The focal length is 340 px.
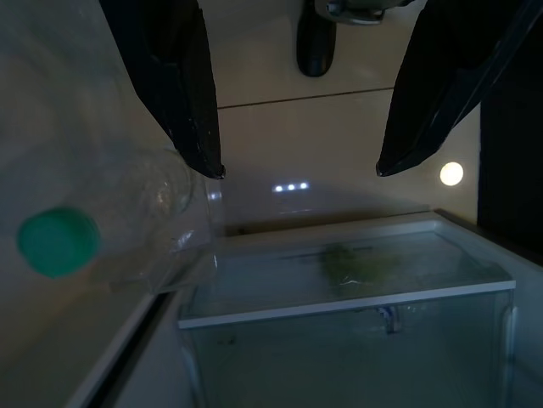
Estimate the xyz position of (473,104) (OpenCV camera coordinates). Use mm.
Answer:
(43, -20, 73)

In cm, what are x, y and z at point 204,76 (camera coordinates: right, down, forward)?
(-1.6, -3.0, 8.3)

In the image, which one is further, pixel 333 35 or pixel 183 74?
pixel 333 35

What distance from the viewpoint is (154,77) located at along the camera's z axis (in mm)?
68

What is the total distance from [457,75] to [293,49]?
65.5cm

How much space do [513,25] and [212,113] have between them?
67 millimetres

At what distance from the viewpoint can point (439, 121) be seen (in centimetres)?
7.6

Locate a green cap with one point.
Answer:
(57, 242)

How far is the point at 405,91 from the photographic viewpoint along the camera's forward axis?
8.9 centimetres

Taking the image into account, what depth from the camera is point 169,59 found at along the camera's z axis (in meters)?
0.066

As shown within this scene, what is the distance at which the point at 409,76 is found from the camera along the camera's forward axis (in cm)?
8.6

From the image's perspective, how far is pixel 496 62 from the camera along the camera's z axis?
0.064 m

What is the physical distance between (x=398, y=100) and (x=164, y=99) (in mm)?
61

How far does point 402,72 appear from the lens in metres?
0.090

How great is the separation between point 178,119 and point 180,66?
12 millimetres

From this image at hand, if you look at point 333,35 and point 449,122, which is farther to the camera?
point 333,35

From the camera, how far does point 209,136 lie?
91 millimetres
